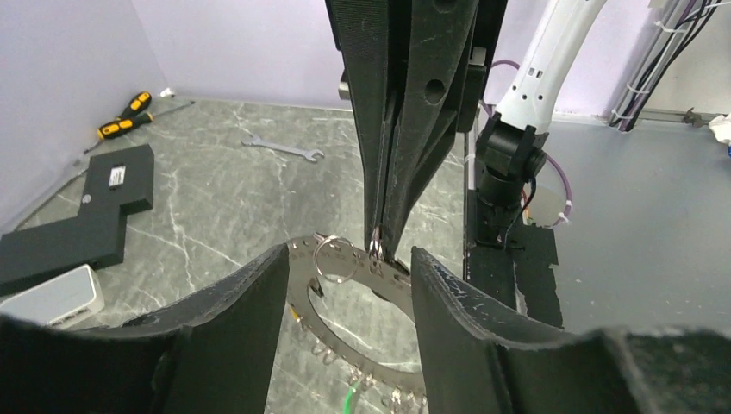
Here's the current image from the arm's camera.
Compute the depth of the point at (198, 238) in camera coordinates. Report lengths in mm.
557 mm
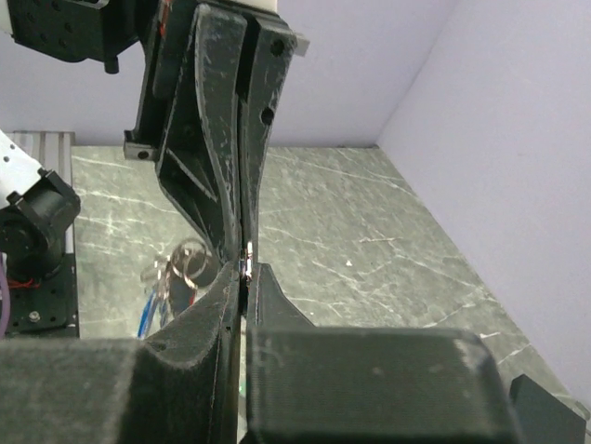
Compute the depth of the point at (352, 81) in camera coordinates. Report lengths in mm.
874 mm
